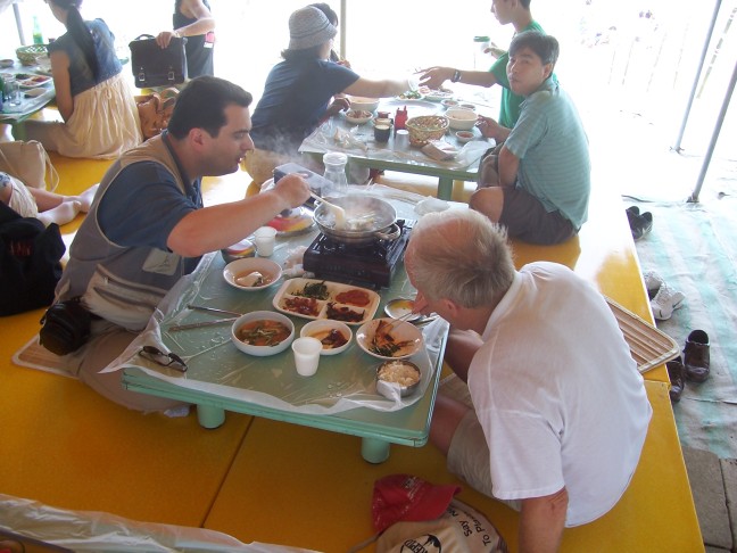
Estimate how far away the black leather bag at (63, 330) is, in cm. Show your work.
Opposite edges: (67, 300), (66, 355)
Actual size across the line of sight ≈ 23.3 cm
Size in the image = √((67 − 66)² + (355 − 300)²) = 55 px
Focal length ≈ 560 px
Depth = focal length × actual size ÷ size in the image = 560 × 23.3 ÷ 55 = 237.2 cm
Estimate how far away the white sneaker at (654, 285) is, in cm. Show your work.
Opposite edges: (646, 271), (653, 298)
Actual size across the line of sight ≈ 20.2 cm
Size in the image = √((653 − 646)² + (298 − 271)²) = 28 px
Depth = focal length × actual size ÷ size in the image = 560 × 20.2 ÷ 28 = 404.0 cm
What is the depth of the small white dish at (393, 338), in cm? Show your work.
Opposite edges: (355, 338), (422, 338)
Actual size across the line of sight ≈ 26.0 cm
Size in the image = 422 − 355 = 67 px
Depth = focal length × actual size ÷ size in the image = 560 × 26.0 ÷ 67 = 217.3 cm
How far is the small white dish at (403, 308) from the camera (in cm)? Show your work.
Opposite edges: (384, 313), (423, 316)
Actual size across the line of sight ≈ 16.1 cm
Size in the image = √((423 − 384)² + (316 − 313)²) = 39 px
Depth = focal length × actual size ÷ size in the image = 560 × 16.1 ÷ 39 = 231.2 cm
